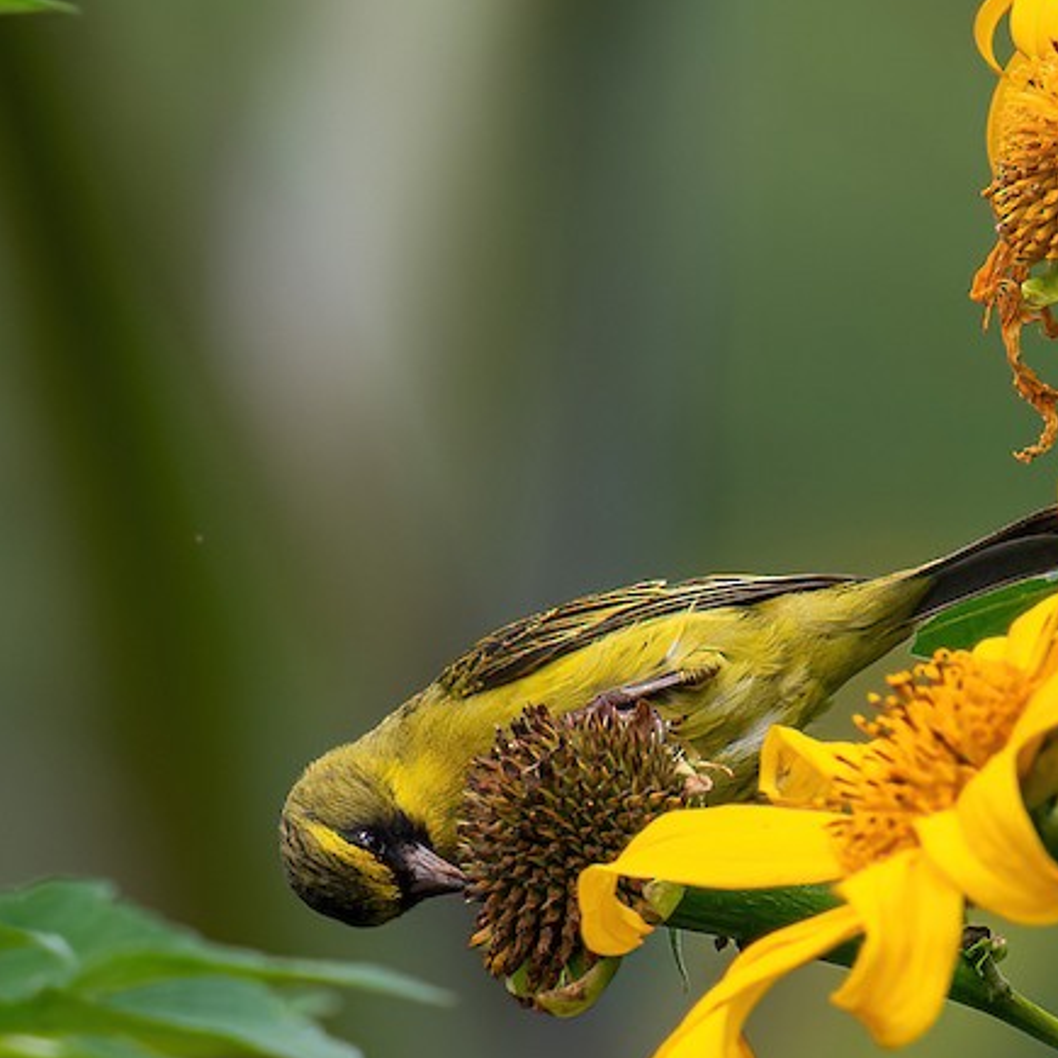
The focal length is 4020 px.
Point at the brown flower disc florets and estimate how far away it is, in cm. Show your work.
Position in the image: (558, 828)
Edges: (485, 966), (623, 704)
Span in the image = sqrt((623 - 485)^2 + (966 - 704)^2) = 296 px
Actual span: about 3.8 cm
Distance = focal length * actual span / span in the image = 4020 * 3.8 / 296 = 51.6 cm
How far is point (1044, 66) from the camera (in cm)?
51.9
